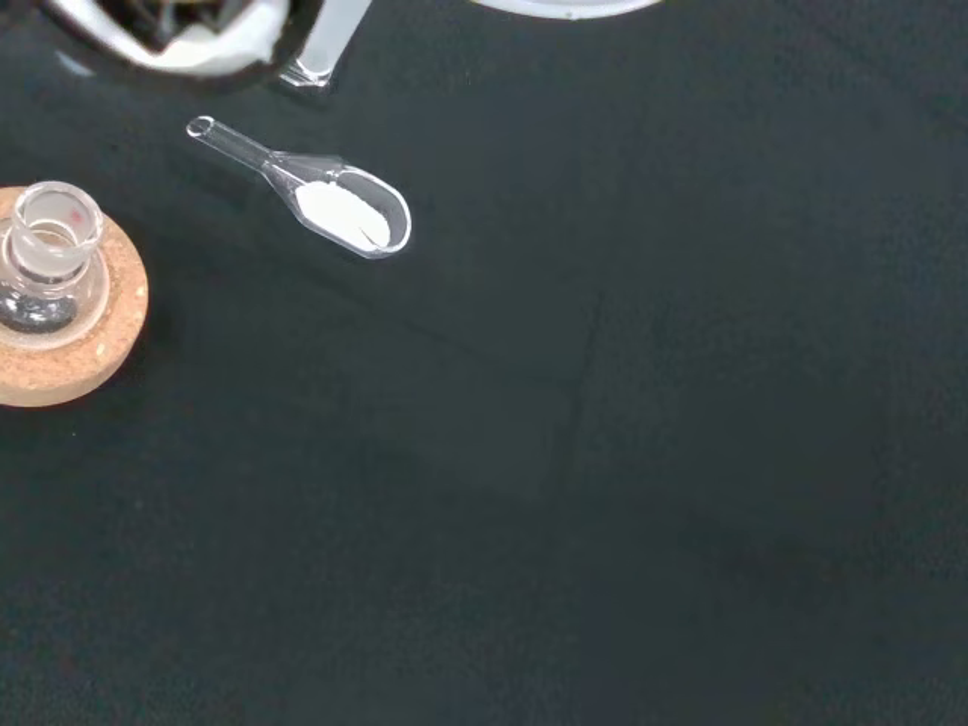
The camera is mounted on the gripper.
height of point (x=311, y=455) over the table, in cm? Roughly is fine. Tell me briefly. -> Relative to the table, the height of point (x=311, y=455) is 0 centimeters.
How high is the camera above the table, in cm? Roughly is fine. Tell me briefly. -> The camera is 39 centimeters above the table.
